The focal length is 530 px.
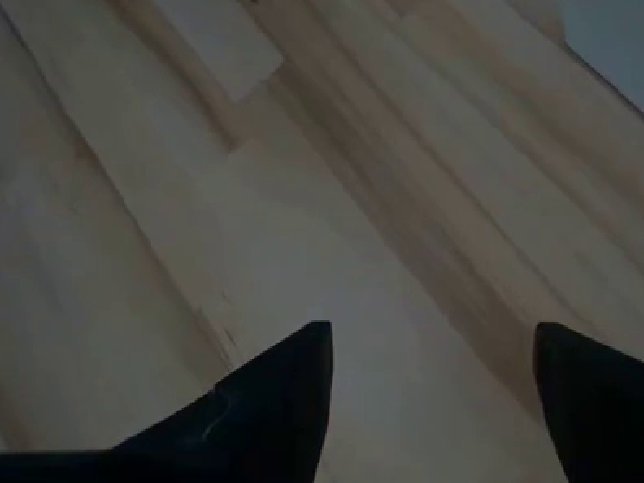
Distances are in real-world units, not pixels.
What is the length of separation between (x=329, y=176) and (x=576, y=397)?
0.24 meters

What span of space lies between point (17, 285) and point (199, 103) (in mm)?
164

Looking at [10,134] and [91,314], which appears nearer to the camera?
[91,314]

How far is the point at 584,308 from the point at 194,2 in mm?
315

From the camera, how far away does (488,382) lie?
25.4 centimetres

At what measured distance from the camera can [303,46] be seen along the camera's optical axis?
0.34 metres

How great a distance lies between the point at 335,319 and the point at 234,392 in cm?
21.5

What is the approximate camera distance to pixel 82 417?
0.32 metres

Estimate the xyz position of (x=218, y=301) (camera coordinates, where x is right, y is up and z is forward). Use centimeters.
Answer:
(-5.8, -3.5, 31.3)

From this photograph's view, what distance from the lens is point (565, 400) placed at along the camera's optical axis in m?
0.09

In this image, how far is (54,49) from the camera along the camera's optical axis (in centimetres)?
40.1

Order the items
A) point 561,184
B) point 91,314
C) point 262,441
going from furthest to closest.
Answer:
point 91,314 > point 561,184 > point 262,441

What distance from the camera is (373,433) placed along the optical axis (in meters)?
0.27

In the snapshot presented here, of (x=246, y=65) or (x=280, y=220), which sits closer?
(x=280, y=220)

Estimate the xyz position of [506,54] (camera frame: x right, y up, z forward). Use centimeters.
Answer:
(10.6, 10.7, 29.2)

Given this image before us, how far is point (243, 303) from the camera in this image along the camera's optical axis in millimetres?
307

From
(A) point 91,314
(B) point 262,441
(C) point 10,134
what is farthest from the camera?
(C) point 10,134

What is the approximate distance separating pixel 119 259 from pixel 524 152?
248mm

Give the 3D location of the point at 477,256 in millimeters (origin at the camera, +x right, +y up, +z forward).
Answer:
(82, -8, 271)

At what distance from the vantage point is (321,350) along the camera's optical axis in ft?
0.30

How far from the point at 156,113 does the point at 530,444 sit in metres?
0.30

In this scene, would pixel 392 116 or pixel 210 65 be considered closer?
pixel 392 116

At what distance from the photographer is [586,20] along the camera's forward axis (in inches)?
9.65
